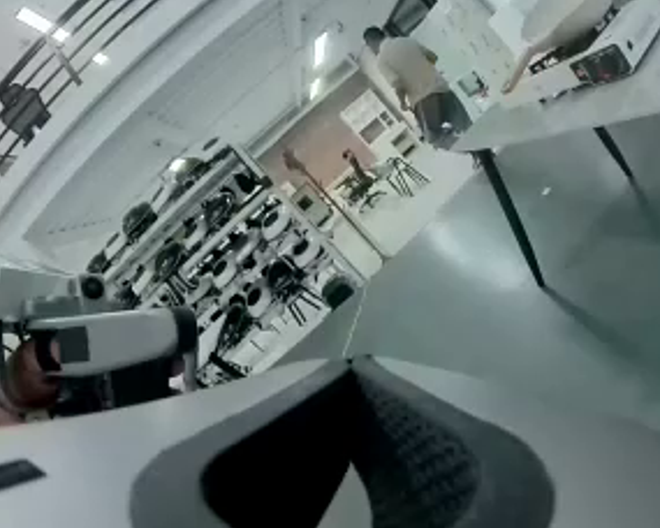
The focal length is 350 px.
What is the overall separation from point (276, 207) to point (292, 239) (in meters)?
0.331

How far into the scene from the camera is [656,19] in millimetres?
451

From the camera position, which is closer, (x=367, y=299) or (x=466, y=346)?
(x=466, y=346)

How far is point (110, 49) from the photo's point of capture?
8.374ft

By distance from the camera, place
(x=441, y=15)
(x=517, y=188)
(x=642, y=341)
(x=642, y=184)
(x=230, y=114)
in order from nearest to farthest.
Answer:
(x=642, y=341) < (x=642, y=184) < (x=517, y=188) < (x=441, y=15) < (x=230, y=114)

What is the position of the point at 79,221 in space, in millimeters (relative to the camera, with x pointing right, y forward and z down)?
(-3110, 3845, -417)

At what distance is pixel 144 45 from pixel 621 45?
3121mm

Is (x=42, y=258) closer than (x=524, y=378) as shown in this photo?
No

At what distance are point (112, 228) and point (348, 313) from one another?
3619mm

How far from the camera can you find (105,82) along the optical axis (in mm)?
2379

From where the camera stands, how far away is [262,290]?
122.28 inches

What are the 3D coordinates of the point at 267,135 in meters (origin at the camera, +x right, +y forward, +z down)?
(-1.306, 6.747, -2.591)

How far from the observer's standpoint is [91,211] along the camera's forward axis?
3941mm

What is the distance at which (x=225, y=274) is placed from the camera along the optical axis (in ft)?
10.206

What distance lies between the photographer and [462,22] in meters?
3.322

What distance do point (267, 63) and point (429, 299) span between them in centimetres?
393.0

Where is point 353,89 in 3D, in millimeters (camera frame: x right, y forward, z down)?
(459, 6507, -3547)

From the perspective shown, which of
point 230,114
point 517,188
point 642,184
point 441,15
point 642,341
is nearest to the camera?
point 642,341

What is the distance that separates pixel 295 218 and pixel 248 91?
288.9 cm

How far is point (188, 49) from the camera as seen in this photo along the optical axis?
2430 millimetres

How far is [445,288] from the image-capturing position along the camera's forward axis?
2.113 m

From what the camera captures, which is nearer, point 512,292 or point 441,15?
point 512,292

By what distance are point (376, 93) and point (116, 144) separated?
5.332 meters
